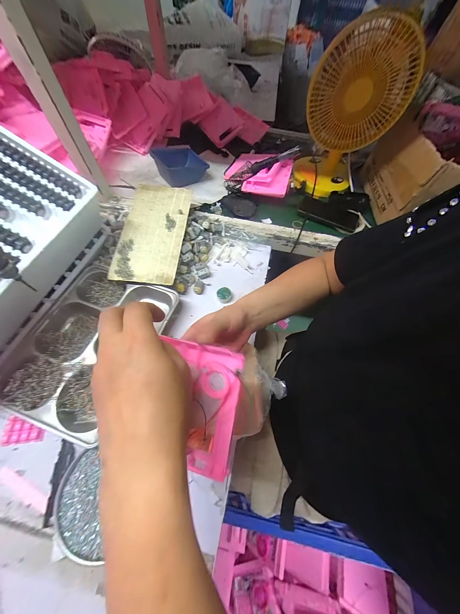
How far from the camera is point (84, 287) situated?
1.391 ft

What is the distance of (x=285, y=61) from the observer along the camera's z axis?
1.169 m

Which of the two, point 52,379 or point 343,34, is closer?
point 52,379

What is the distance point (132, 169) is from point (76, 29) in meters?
1.024

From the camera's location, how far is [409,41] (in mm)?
384

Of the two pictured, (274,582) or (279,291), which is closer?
(279,291)

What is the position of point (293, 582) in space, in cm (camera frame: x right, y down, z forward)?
(18.0, 78.1, 57.1)

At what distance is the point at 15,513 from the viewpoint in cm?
28.0

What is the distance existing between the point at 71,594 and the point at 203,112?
1170mm

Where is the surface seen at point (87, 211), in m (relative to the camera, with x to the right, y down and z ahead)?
(-0.315, -0.211, 0.445)

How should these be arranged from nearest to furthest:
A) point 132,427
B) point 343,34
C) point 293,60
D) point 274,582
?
1. point 132,427
2. point 343,34
3. point 274,582
4. point 293,60

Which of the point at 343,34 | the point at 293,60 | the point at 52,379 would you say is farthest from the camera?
the point at 293,60

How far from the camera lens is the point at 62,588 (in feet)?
0.802

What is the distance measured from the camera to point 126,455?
0.406 ft

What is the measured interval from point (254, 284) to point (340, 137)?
44.5cm

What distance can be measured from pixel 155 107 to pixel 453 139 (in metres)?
0.879

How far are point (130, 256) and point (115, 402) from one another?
1.206ft

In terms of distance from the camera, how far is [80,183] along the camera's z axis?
0.366m

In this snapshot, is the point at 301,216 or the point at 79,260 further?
the point at 301,216

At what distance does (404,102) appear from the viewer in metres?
0.451

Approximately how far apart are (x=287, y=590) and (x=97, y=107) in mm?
1528

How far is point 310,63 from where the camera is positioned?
1.342 m

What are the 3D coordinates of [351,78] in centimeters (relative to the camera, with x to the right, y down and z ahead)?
(26.0, -48.7, 42.9)
